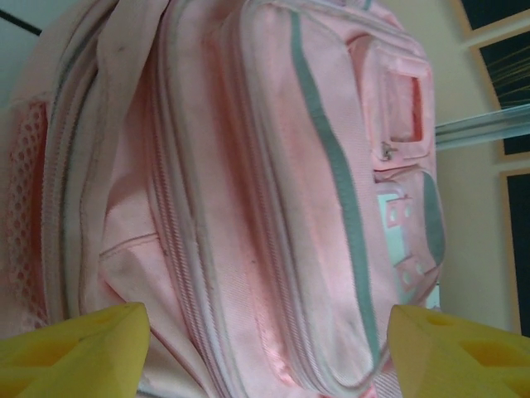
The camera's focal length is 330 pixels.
The Euclidean distance from the gripper fingertips to the teal strip located at (435, 231) is 0.32 metres.
